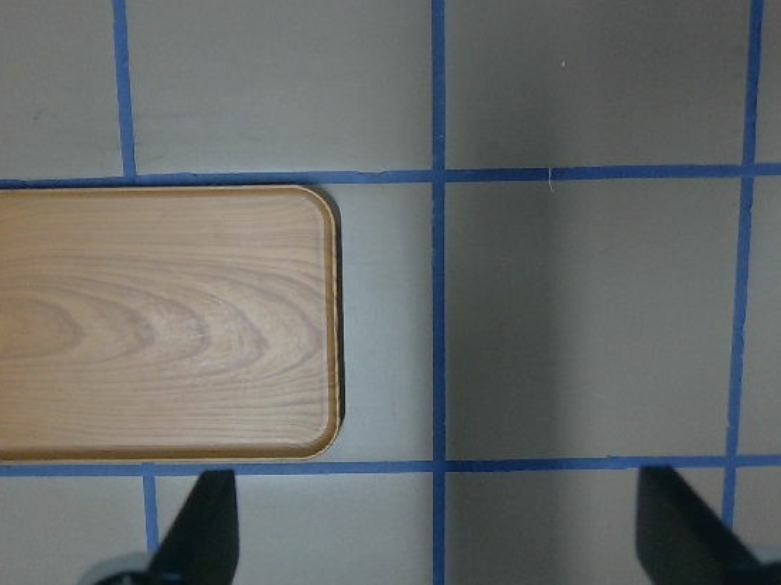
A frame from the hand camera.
TCP lateral offset to the tray at column 146, row 325 (centimetres; positive means left):
20.2
